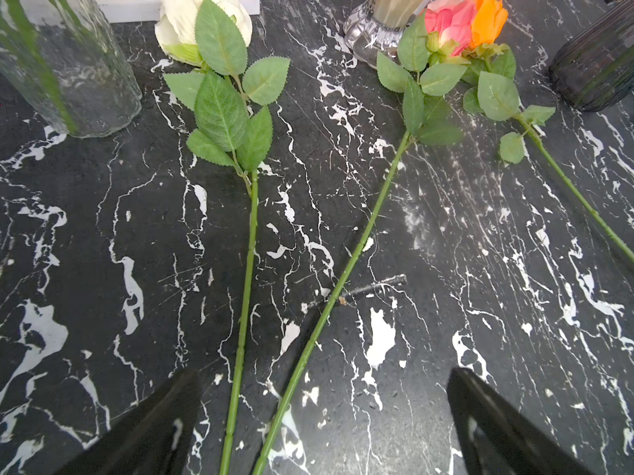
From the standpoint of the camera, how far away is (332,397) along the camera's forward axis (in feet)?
0.655

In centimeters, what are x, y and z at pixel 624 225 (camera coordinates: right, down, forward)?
(37.1, -1.4, 30.5)

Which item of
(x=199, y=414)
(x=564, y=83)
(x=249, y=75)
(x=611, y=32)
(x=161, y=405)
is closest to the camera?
(x=161, y=405)

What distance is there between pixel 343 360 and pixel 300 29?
0.336 m

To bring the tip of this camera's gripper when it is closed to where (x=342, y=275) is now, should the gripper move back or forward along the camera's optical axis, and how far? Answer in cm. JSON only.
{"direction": "forward", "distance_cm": 12.3}

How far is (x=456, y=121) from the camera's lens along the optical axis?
0.309 metres

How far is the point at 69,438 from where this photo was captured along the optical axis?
0.554 ft

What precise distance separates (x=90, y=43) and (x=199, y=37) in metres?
0.081

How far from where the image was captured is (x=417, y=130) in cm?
28.1

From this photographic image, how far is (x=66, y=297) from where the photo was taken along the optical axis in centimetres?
19.0

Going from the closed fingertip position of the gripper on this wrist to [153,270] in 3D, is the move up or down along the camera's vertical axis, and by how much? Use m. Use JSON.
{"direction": "up", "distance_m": 0.025}

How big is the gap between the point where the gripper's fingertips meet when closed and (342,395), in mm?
123

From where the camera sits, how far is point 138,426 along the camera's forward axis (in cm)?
7.2

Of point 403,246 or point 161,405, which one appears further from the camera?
point 403,246

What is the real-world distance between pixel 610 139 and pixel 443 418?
0.427m

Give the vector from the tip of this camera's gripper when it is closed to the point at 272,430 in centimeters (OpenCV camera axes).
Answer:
(-3.4, 7.2, 8.6)

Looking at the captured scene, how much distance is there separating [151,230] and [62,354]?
0.091 m

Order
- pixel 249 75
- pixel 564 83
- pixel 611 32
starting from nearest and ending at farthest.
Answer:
pixel 249 75, pixel 611 32, pixel 564 83

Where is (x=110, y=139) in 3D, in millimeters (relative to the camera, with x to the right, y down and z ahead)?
(-173, -77, 229)

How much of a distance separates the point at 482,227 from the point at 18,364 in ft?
1.247

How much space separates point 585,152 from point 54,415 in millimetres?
576

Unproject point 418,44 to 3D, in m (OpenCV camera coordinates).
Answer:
(0.118, -0.210, 0.299)

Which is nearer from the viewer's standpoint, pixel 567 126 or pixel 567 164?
pixel 567 164

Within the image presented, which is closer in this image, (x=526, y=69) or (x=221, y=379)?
(x=221, y=379)

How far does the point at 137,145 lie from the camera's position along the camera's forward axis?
0.232 metres

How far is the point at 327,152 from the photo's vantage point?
26.3 centimetres

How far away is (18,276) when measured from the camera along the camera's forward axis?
0.620 ft
